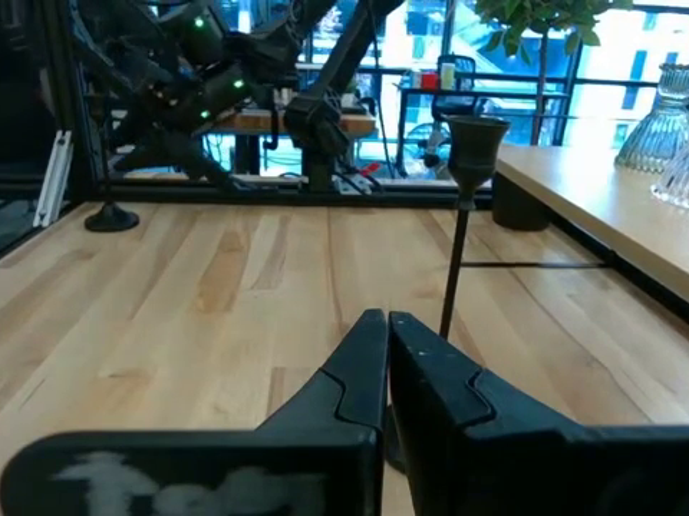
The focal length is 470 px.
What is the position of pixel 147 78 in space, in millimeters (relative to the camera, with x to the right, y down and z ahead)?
(-230, -210, 545)

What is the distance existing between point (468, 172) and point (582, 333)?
0.940ft

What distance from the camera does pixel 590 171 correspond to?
0.405 meters

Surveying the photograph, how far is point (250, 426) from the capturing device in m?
0.310

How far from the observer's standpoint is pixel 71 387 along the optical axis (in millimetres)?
336

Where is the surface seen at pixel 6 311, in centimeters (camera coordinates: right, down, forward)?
(-30.7, 4.9, 42.4)

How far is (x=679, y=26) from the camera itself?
129.95 inches

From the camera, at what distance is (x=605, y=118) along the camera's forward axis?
356.7 cm

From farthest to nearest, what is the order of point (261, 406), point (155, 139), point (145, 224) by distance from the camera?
point (145, 224) > point (155, 139) > point (261, 406)

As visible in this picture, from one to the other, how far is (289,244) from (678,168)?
1.373ft

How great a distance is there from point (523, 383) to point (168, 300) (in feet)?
1.095

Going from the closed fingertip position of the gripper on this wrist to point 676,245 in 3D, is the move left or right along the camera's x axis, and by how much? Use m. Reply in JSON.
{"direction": "right", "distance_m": 0.168}

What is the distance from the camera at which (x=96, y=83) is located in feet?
2.131

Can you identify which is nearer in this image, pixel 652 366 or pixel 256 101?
pixel 652 366

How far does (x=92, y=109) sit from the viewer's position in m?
0.671

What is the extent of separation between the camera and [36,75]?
0.707 meters

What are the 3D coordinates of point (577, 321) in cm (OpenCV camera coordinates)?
(23.0, 6.3, 45.3)

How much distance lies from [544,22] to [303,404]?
65.9 cm

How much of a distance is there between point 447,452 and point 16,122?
87.3 cm

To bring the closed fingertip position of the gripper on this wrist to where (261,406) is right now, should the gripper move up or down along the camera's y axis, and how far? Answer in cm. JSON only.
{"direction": "down", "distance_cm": 8.6}

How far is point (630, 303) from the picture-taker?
0.497 m

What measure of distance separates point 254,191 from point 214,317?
1.135 ft

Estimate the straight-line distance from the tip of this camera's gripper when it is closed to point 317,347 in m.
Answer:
0.297

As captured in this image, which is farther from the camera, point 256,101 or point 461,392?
point 256,101

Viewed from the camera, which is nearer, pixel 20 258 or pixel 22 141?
pixel 20 258

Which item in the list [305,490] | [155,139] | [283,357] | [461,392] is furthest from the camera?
[155,139]

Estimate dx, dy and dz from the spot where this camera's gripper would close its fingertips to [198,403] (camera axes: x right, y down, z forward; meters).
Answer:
(-0.115, 0.084, 0.220)
